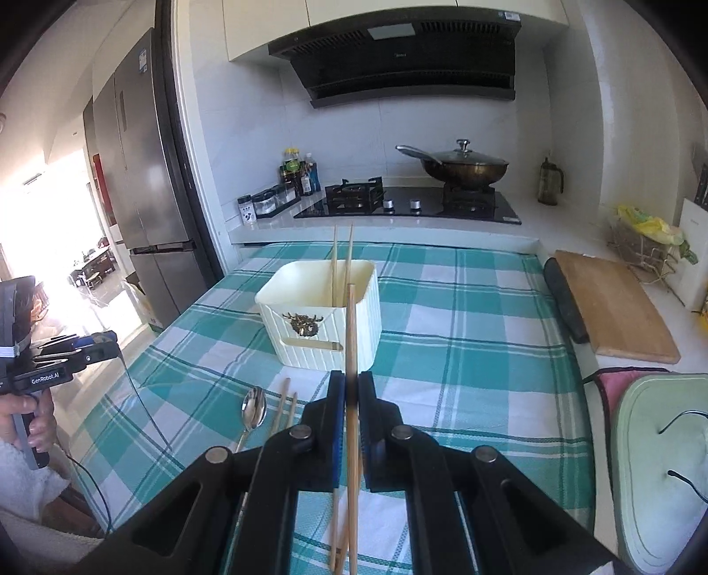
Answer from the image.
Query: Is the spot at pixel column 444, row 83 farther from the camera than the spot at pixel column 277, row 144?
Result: no
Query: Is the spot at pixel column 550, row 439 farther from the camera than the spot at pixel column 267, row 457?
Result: yes
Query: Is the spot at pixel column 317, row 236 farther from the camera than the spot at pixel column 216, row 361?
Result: yes
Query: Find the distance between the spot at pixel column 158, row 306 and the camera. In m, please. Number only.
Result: 1.485
